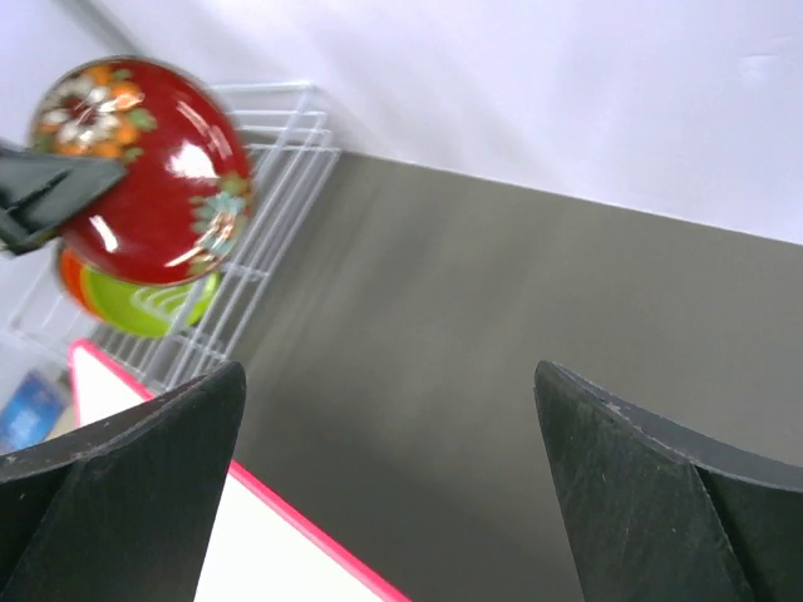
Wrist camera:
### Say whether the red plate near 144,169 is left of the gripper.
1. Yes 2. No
1. Yes

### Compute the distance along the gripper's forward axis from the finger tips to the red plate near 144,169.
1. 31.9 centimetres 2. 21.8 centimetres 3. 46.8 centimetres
2. 21.8 centimetres

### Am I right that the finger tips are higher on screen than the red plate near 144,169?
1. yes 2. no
2. no

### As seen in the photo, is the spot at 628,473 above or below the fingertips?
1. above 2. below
2. below

